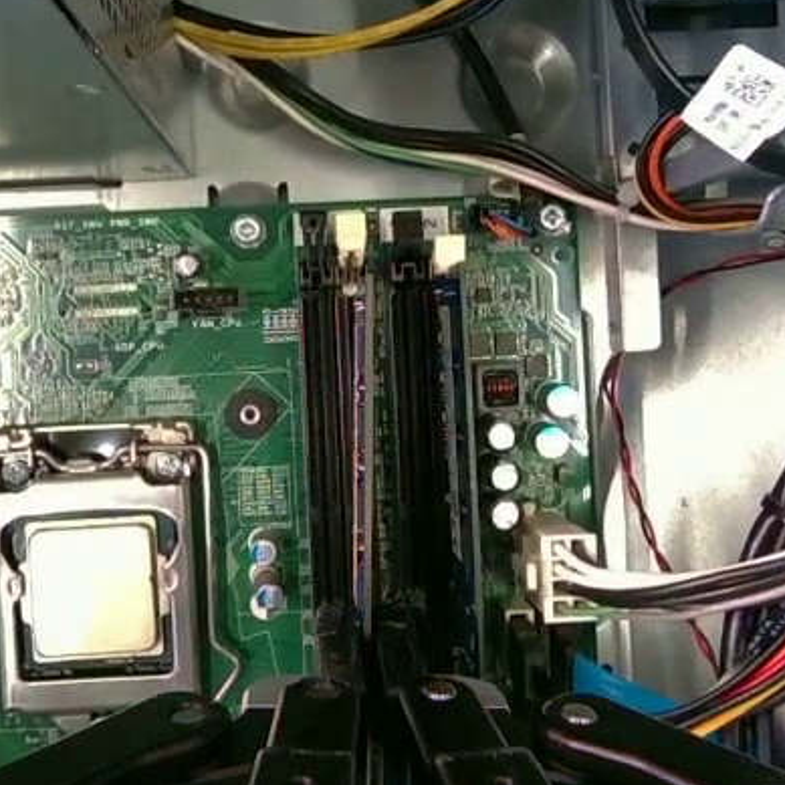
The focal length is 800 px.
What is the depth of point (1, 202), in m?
0.19
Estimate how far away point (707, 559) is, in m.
0.21
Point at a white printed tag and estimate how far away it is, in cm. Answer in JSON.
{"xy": [751, 97], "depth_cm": 11.8}
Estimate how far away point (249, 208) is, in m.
0.19
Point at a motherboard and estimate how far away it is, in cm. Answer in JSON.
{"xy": [25, 477], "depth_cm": 18.6}
